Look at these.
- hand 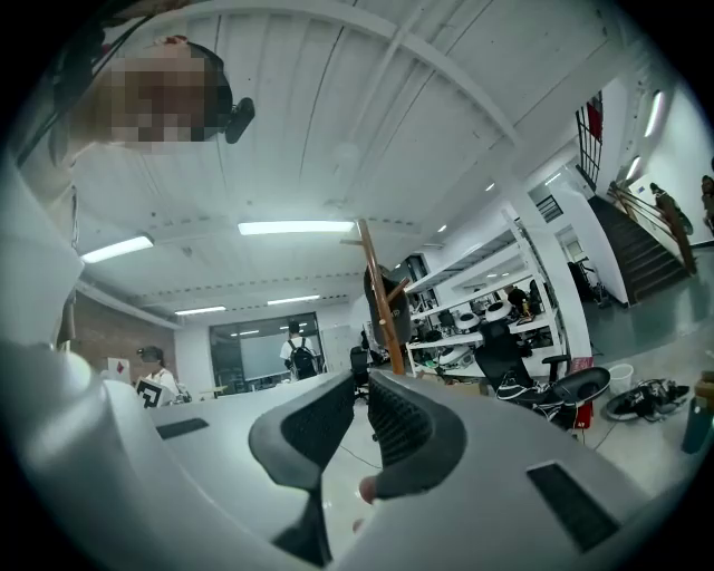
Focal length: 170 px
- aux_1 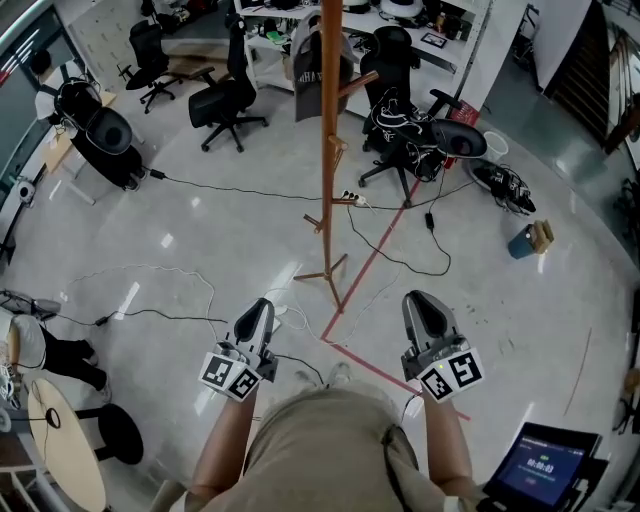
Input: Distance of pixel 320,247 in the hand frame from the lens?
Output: 2.70m
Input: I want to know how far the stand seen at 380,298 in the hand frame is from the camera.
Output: 0.49m
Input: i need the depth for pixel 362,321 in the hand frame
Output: 5.79m
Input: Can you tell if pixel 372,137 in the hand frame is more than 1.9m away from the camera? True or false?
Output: false
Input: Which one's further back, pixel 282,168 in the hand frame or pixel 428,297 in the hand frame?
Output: pixel 428,297 in the hand frame
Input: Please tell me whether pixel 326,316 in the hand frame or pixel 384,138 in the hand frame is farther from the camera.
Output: pixel 326,316 in the hand frame
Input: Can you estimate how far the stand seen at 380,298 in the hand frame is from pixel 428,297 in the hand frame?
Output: 7.81m
